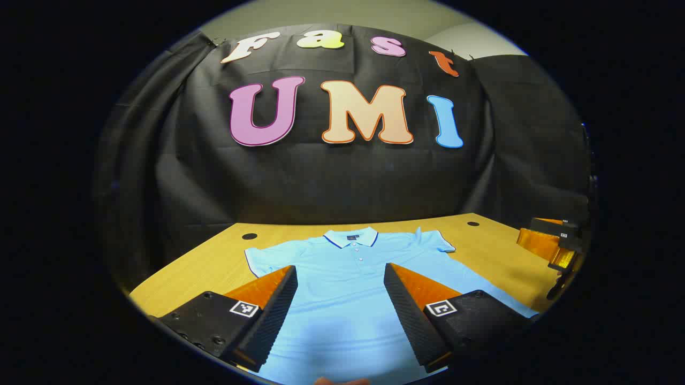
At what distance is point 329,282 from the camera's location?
28.7 centimetres

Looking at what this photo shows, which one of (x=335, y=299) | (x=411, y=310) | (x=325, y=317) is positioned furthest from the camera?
(x=335, y=299)

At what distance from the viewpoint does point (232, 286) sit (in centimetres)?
23.2

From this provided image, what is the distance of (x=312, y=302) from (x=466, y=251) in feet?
1.22

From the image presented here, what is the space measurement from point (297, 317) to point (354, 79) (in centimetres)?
79.8

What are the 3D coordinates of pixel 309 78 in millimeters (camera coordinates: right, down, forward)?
(-130, -514, 502)

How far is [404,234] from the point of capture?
487 mm

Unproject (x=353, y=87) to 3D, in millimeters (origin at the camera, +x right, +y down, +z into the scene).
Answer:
(40, -469, 525)

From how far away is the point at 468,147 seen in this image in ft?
1.92

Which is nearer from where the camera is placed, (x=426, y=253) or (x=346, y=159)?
(x=426, y=253)

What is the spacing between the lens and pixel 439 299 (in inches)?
2.91

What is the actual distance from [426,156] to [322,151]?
15.26 inches

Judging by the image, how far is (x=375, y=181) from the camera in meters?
0.59

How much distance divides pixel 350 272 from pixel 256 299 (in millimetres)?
273

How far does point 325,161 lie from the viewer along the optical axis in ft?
1.87

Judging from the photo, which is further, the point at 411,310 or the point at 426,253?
the point at 426,253

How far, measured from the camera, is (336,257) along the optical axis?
1.270 feet

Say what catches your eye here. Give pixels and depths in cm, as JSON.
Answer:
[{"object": "light blue polo shirt", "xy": [348, 277], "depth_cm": 30.1}, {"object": "wooden table", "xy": [213, 262], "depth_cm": 29.9}]
